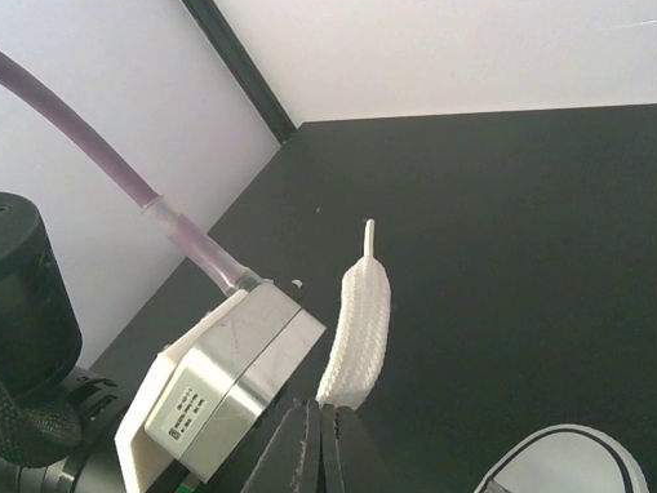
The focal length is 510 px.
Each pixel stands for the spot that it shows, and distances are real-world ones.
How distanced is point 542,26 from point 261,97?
1.548 feet

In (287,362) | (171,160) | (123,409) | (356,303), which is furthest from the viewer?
(171,160)

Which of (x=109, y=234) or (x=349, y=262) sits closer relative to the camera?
(x=349, y=262)

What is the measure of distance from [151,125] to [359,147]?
0.314 meters

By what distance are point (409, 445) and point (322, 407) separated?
1.020 feet

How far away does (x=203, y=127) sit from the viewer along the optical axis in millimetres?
806

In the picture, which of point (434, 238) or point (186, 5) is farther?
point (186, 5)

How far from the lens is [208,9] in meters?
0.758

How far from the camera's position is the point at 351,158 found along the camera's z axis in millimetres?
691

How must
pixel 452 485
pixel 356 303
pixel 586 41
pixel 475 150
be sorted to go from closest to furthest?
pixel 356 303, pixel 452 485, pixel 586 41, pixel 475 150

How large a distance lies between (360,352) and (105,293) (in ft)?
2.368

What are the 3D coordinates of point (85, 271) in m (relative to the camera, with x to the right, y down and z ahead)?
(-0.351, 0.036, 0.714)

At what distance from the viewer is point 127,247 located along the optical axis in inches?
29.52

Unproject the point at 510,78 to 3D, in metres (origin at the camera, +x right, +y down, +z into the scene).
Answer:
(0.199, -0.184, 0.562)

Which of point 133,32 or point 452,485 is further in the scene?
point 133,32

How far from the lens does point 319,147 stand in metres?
0.759

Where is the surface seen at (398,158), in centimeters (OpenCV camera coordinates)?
(8.6, -10.9, 63.4)

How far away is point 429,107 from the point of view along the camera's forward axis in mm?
666

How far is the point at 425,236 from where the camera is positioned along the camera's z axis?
51.2cm

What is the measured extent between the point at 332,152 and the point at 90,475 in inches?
23.76

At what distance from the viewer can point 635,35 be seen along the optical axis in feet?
1.498

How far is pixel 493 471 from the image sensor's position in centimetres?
30.2

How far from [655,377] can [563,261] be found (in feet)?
0.382
